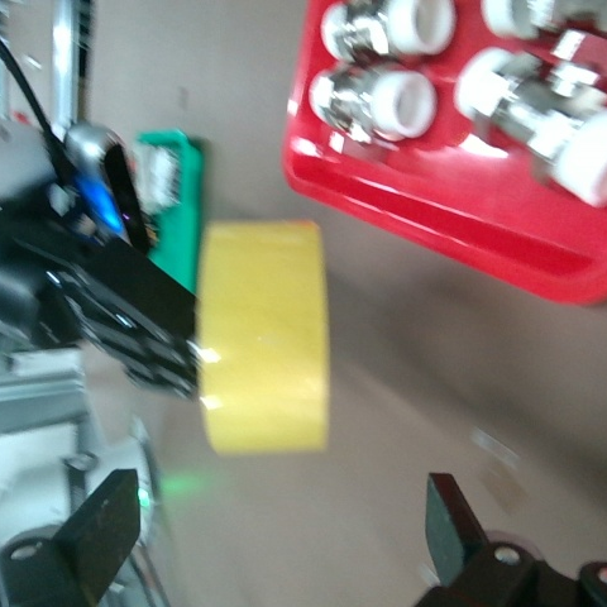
Query: Quick one: is the tape under 30 mm wide? Write 1 for yes and 0 for no.
Result: 0
Query: How far does the tape extend at its longest?
Result: 106 mm
